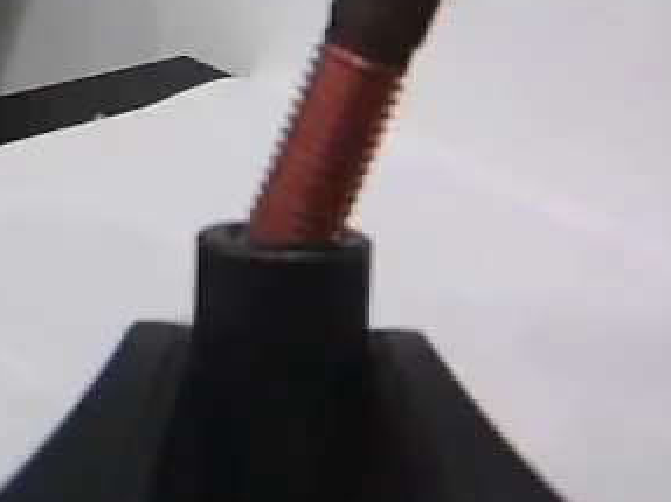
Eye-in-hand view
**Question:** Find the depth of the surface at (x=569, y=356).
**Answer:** 54.6 cm.

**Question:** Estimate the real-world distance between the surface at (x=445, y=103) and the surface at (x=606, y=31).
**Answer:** ~11.6 cm

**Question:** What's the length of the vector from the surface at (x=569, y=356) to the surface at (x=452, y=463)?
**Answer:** Approximately 46.5 cm.

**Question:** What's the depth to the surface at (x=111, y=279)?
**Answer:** It's roughly 52.2 cm from the lens.

